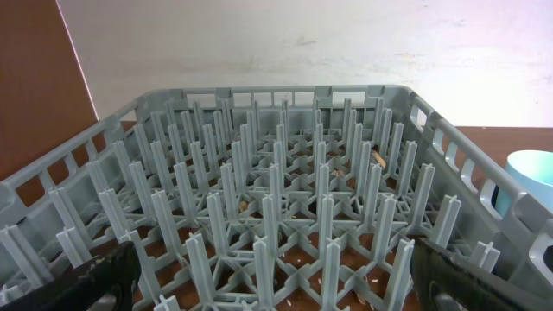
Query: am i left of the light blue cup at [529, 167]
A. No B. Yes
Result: B. Yes
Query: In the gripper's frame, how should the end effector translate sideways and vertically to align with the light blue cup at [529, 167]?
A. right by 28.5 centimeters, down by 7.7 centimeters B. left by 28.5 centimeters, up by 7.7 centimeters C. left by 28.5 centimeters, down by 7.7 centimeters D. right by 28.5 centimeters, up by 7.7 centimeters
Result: A. right by 28.5 centimeters, down by 7.7 centimeters
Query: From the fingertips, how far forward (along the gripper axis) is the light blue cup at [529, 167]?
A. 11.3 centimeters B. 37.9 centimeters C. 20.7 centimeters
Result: C. 20.7 centimeters
